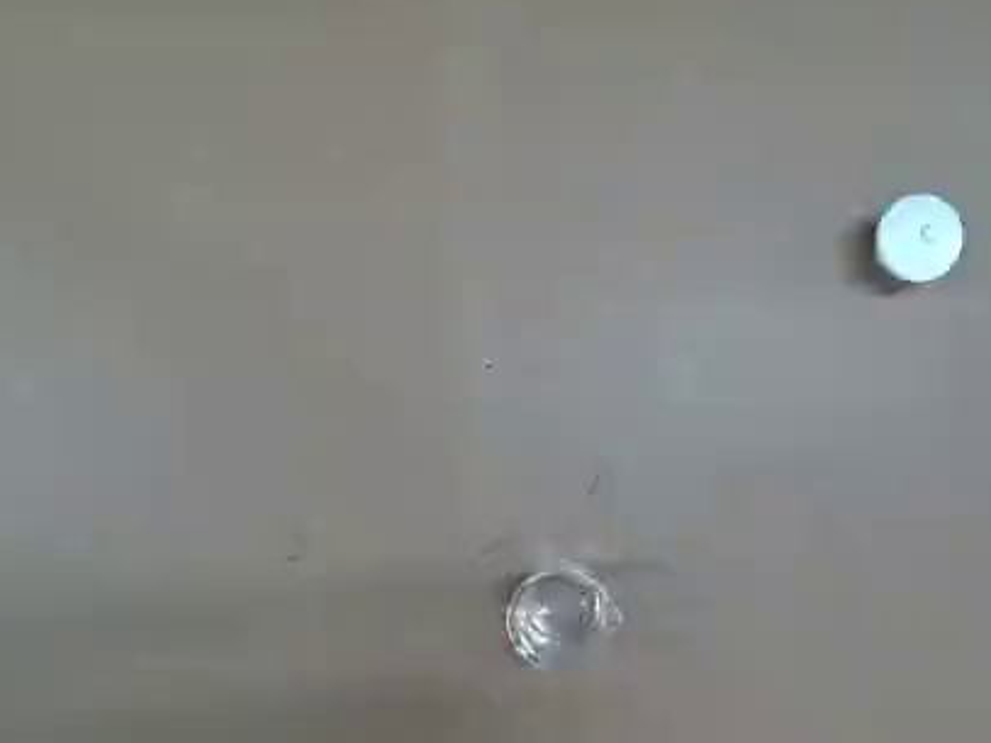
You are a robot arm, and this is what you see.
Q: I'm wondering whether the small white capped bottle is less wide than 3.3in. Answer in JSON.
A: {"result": true}
